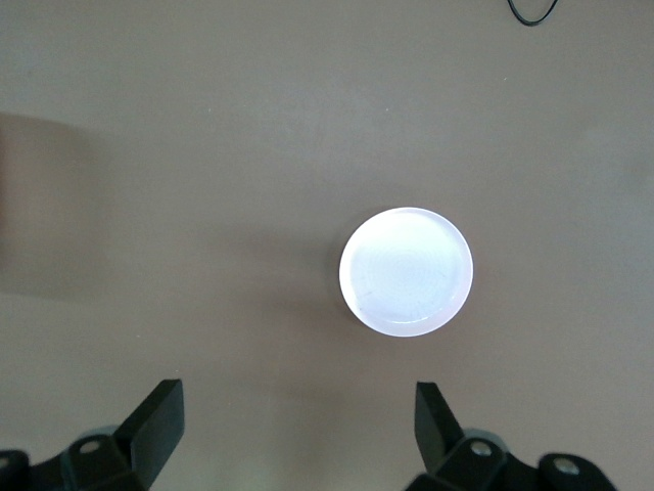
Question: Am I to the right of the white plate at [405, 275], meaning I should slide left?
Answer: no

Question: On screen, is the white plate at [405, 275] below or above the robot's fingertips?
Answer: above

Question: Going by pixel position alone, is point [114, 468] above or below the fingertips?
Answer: below

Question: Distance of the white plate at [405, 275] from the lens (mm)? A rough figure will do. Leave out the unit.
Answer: 565

